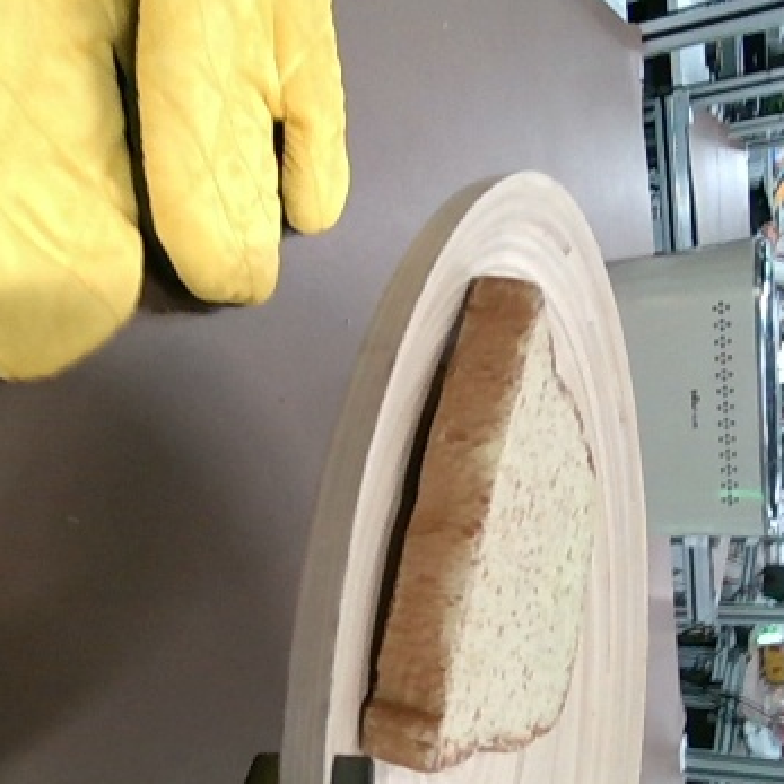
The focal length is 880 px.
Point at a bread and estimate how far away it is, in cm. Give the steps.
Location: (495, 565)
Edge pixels: (453, 764), (542, 298)
Apparent size = sqrt((542 - 453)^2 + (764 - 298)^2) = 474 px
Actual size ≈ 11.0 cm
Distance = focal length * actual size / apparent size = 880 * 11.0 / 474 = 20.4 cm
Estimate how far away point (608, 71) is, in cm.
105.7
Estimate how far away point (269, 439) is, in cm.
36.5
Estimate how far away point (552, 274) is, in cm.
24.3
